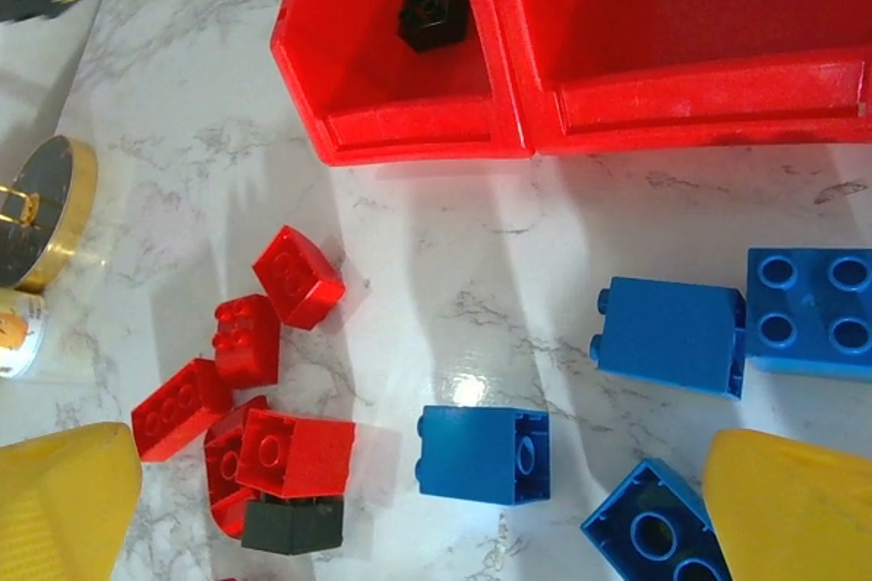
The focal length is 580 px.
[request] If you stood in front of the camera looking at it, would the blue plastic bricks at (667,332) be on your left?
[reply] yes
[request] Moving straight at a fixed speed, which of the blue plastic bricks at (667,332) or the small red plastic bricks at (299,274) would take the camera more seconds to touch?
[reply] the small red plastic bricks
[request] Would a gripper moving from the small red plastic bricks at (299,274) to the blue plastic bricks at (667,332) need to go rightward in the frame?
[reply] yes
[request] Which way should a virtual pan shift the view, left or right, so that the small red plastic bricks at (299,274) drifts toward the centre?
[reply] left
